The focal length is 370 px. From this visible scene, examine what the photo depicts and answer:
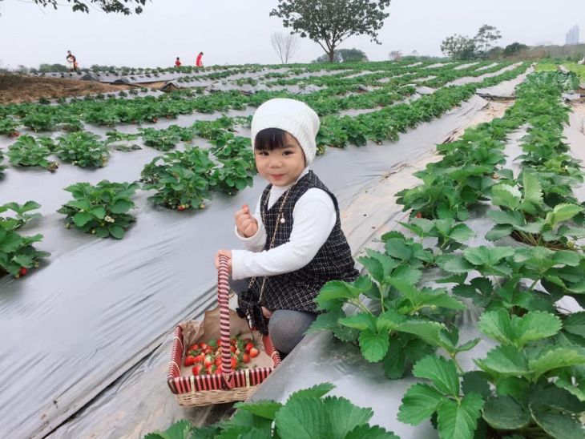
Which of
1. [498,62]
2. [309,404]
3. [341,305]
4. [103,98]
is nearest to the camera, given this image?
[309,404]

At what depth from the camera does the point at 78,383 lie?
1.86 meters

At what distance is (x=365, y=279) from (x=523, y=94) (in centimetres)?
1074

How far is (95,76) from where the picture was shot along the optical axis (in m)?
17.8

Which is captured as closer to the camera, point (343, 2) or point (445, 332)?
point (445, 332)

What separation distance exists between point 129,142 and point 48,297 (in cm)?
320

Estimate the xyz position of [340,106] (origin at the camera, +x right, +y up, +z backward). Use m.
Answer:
(1.16, 2.71, -8.98)

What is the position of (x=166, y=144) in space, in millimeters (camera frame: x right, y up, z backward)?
(-1614, 958, -4777)

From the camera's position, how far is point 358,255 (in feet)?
10.1

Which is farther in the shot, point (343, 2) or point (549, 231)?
point (343, 2)

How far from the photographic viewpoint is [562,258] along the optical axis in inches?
46.8

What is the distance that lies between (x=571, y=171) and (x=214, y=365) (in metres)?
2.65

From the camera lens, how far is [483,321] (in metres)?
0.92

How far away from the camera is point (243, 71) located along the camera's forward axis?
66.1ft

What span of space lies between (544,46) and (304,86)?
47694 millimetres

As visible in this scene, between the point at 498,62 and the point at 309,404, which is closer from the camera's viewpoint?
the point at 309,404

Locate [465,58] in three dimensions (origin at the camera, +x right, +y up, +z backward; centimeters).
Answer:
(2490, 2329, -5388)

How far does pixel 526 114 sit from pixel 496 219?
494 cm

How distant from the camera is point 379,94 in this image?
11.2m

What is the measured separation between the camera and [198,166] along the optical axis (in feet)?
11.8

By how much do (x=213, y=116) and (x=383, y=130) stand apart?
11.7 ft

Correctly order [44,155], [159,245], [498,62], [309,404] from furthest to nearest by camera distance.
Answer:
[498,62], [44,155], [159,245], [309,404]

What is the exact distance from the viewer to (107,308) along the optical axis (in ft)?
7.36
